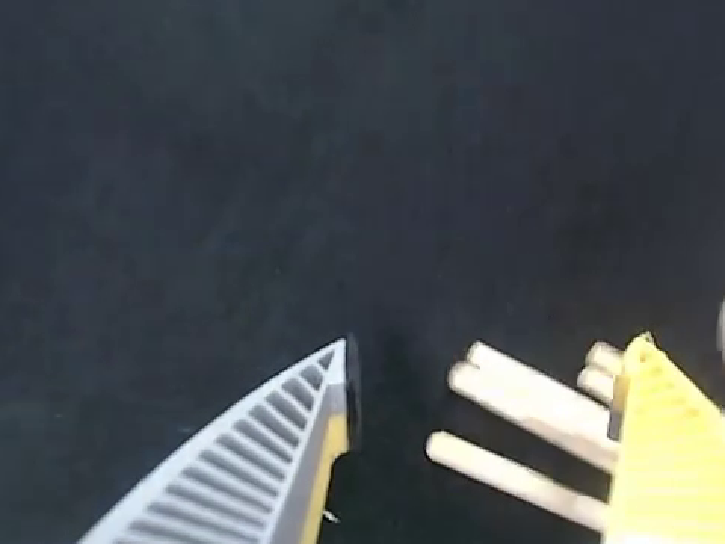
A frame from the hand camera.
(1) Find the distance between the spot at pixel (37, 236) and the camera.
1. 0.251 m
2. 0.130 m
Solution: 2. 0.130 m
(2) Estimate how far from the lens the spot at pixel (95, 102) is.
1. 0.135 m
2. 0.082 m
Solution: 1. 0.135 m
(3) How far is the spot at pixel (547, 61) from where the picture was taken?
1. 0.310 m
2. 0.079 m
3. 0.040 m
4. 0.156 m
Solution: 4. 0.156 m
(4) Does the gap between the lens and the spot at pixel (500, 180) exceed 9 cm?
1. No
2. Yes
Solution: 2. Yes
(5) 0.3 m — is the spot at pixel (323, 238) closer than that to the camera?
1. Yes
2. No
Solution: 1. Yes
